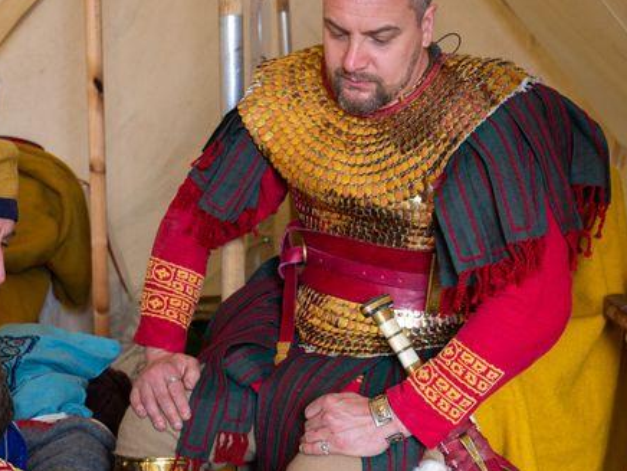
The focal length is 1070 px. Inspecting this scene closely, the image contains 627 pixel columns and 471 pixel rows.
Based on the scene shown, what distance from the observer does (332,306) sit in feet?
7.11

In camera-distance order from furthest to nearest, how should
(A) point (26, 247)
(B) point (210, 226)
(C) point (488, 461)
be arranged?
(A) point (26, 247) → (B) point (210, 226) → (C) point (488, 461)

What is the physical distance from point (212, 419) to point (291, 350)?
24 cm

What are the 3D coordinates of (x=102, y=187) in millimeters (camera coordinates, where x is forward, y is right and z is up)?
(2916, -576, 129)

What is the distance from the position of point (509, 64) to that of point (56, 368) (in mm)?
1196

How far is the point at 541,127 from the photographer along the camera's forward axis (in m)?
2.01

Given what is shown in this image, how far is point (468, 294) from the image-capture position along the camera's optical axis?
2.07 m

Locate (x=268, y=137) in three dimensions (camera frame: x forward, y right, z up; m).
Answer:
(2.22, -0.09, 0.20)

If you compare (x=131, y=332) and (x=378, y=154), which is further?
(x=131, y=332)

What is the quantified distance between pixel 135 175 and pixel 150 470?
1704mm

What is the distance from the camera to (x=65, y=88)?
342 cm

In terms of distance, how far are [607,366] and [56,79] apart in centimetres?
200

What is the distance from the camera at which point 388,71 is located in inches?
80.7

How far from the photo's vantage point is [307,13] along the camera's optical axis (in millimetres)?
3567

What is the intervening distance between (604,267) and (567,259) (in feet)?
0.76

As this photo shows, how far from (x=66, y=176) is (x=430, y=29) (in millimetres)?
1448

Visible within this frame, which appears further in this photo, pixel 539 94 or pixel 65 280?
pixel 65 280

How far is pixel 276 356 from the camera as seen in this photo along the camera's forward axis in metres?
2.21

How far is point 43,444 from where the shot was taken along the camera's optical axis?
7.06ft

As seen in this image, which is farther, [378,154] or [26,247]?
[26,247]

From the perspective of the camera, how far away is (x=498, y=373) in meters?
1.94

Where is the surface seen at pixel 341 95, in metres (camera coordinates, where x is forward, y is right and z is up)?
(2.10, 0.05, 0.27)

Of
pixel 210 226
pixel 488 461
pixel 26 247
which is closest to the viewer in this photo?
pixel 488 461
